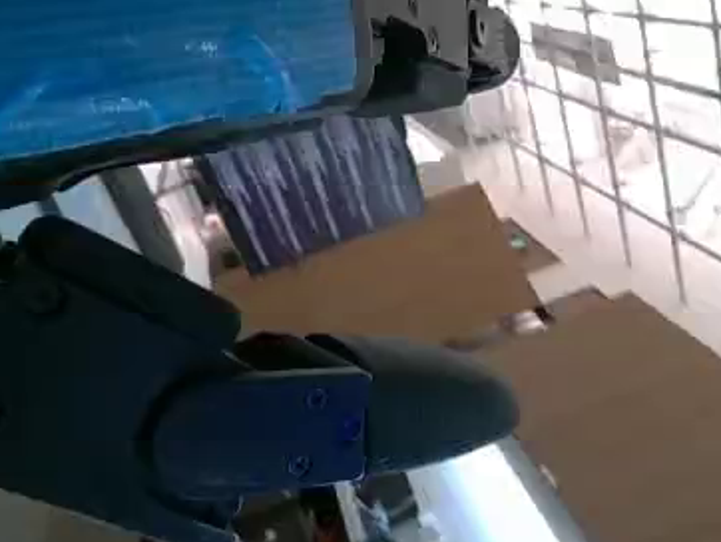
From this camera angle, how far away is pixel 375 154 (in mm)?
1347

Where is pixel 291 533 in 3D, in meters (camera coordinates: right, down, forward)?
(-0.229, 0.878, 2.641)

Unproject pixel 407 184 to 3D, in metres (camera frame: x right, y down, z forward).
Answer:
(0.084, -0.154, 1.387)

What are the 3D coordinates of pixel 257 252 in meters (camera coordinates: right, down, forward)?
(-0.184, -0.035, 1.417)

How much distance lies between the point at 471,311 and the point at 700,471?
111.7 cm

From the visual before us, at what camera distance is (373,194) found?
1388 millimetres

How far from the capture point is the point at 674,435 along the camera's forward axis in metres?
2.784

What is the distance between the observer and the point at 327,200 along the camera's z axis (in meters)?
1.380

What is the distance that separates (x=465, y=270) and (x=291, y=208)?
207.9 centimetres

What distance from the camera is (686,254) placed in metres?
4.463

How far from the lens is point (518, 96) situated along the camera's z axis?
568.5 centimetres

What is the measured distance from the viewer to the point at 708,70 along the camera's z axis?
13.101 ft

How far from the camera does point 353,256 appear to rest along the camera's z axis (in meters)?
3.394

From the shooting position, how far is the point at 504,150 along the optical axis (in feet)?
18.634
